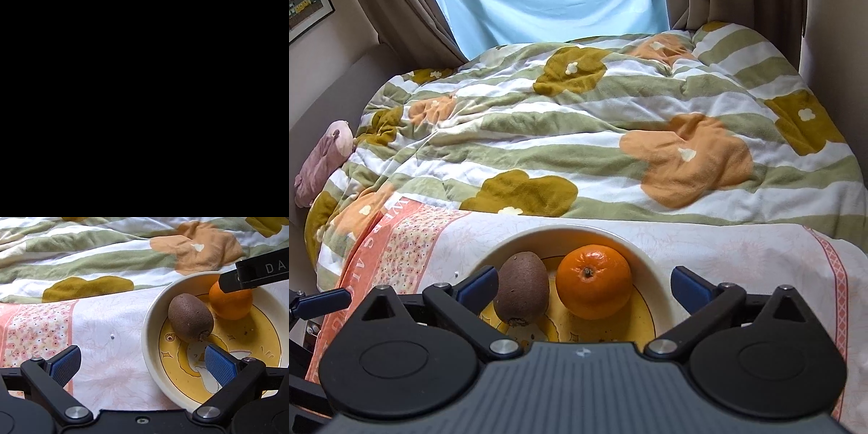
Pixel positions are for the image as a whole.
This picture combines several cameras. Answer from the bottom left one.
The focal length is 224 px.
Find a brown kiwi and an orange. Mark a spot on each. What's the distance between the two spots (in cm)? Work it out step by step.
Brown kiwi: at (190, 317), depth ≈ 25.1 cm
Orange: at (231, 302), depth ≈ 25.9 cm
Difference across the image ≈ 5.7 cm
Depth difference = 25.9 - 25.1 = 0.8 cm
Straight-line distance = √(difference across the image² + depth difference²) = √(5.7² + 0.8²) = 5.8 cm
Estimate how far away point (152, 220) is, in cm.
72.6
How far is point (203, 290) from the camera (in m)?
0.303
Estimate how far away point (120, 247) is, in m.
0.658
